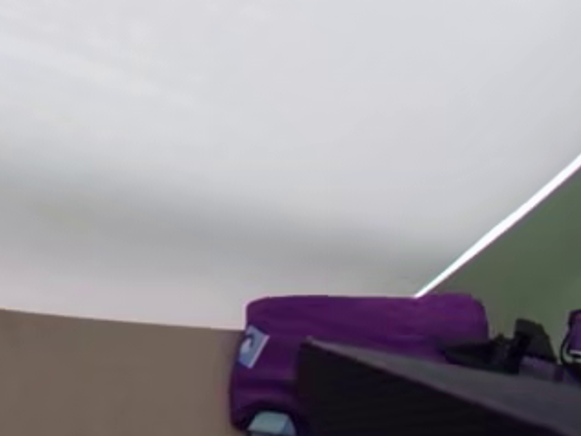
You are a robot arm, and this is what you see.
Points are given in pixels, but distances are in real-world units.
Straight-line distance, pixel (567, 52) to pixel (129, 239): 592mm.
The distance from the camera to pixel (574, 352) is 664mm.
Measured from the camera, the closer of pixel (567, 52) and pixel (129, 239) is pixel (129, 239).
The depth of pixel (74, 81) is 438mm.
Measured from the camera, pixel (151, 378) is 636mm away.
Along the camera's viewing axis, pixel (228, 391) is 711mm out.
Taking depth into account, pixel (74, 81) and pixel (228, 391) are 416mm apart.
